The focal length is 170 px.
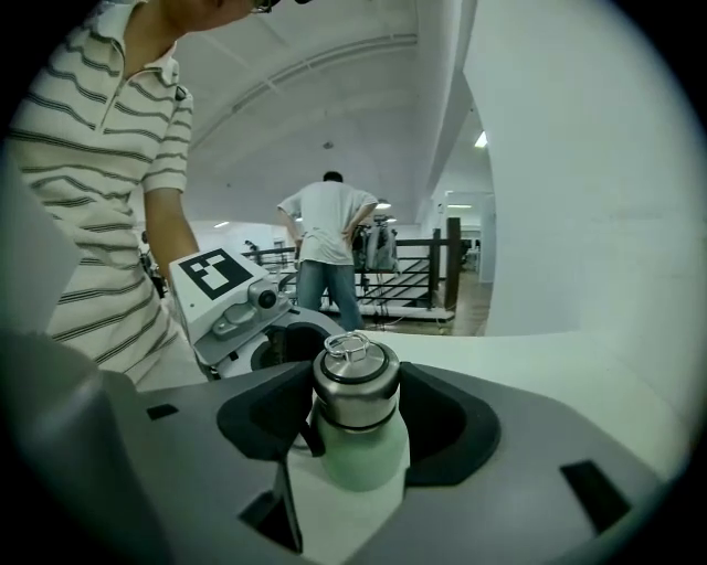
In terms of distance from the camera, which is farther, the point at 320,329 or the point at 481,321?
the point at 481,321

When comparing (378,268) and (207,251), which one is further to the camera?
(378,268)

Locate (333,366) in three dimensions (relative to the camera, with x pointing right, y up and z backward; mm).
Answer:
(-11, -46, -84)

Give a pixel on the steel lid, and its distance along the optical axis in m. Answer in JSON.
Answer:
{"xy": [356, 386], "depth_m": 0.072}

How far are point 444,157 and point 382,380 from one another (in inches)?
105.37

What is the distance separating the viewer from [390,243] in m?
1.45

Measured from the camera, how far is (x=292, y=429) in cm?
6.6

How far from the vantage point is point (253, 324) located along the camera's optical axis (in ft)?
0.44

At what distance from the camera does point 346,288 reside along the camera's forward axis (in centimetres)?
122.5

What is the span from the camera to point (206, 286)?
11.3 cm

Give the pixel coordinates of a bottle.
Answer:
(361,455)

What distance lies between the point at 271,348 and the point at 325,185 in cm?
123.5

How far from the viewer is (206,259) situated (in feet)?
0.42

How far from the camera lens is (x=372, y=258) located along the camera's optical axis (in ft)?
4.84

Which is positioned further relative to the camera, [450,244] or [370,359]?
[450,244]

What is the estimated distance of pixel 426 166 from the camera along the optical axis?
2.42m

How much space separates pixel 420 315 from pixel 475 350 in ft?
6.39

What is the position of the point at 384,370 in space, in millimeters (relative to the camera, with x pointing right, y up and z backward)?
(18, -52, -90)

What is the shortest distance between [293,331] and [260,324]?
32mm
